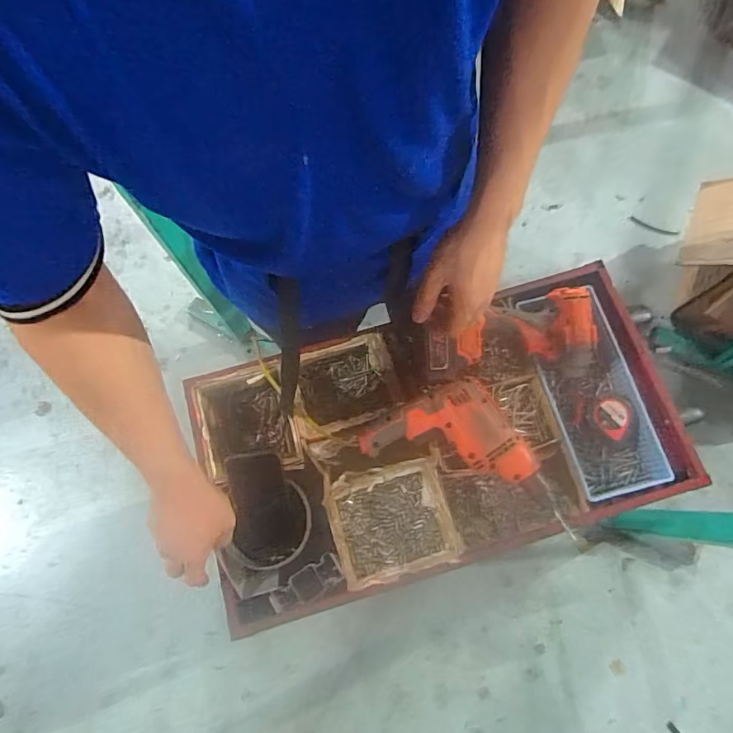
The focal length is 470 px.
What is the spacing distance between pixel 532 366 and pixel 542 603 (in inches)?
32.45

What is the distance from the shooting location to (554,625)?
46.88 inches

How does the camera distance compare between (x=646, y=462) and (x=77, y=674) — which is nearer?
(x=646, y=462)

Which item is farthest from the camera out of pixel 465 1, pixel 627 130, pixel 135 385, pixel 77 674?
pixel 627 130

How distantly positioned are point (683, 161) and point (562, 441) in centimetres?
147.8

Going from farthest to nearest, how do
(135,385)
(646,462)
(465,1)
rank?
(646,462) → (135,385) → (465,1)

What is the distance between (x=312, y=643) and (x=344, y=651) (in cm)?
8.7

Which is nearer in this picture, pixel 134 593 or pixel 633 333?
pixel 633 333

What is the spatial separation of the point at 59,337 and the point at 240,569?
0.382 m

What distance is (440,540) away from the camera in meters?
0.645

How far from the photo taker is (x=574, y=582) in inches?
48.06

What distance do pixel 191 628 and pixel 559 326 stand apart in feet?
3.807

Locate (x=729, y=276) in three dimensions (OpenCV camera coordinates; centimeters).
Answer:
(94.0, -23.4, 121.8)

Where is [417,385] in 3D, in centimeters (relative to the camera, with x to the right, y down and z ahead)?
(7.7, 2.9, 71.0)

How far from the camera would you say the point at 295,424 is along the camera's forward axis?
646 mm

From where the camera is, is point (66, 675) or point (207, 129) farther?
point (66, 675)

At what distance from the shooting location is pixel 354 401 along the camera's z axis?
710 millimetres

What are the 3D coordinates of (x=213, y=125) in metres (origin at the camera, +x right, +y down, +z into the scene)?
(-0.084, -0.132, 0.256)

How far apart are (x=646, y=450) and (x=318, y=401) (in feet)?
1.557

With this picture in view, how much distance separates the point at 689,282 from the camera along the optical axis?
4.529ft

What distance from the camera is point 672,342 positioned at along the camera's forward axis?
1403 millimetres

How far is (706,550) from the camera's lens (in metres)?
1.208

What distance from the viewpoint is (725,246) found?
4.049 ft
